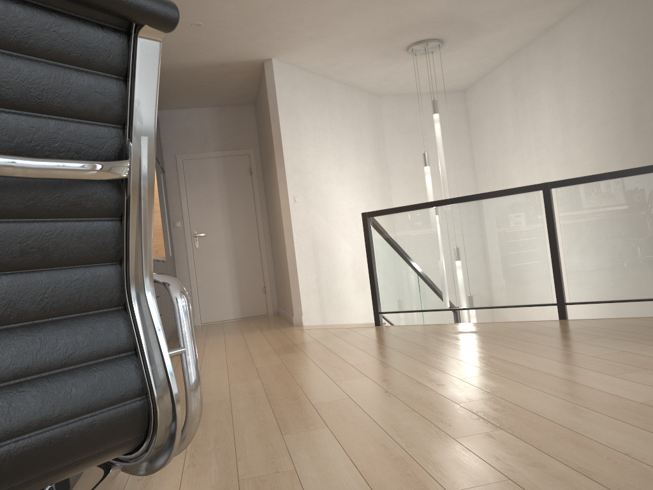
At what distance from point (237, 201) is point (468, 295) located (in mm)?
3603

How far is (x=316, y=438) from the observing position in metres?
2.08

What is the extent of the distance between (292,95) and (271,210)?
1426mm

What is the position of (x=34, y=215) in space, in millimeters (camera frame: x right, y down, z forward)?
(-324, -33, 629)

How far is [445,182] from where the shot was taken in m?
5.66

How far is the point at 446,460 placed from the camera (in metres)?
1.72

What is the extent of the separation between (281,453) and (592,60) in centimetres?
484

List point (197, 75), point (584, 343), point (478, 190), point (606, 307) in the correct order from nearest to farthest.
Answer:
point (584, 343) → point (606, 307) → point (197, 75) → point (478, 190)

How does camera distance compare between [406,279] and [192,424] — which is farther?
[406,279]

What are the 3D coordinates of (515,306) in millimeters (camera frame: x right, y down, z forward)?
(1433, 466, 4286)

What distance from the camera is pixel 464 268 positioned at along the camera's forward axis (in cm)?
450

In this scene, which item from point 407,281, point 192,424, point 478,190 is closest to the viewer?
point 192,424

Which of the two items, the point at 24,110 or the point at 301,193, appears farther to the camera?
the point at 301,193

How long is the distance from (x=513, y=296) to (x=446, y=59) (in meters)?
3.24

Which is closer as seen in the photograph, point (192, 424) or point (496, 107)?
point (192, 424)

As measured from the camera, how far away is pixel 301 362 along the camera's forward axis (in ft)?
12.0

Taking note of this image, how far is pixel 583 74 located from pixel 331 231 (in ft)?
9.61

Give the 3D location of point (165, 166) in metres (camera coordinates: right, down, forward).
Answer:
(-1.99, -0.97, 7.00)

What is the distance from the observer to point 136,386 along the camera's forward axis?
2.37ft

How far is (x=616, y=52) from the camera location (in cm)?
491

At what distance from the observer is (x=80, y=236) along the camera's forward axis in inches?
26.7

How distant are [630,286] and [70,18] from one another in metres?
4.04

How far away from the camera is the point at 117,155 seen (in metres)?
0.70
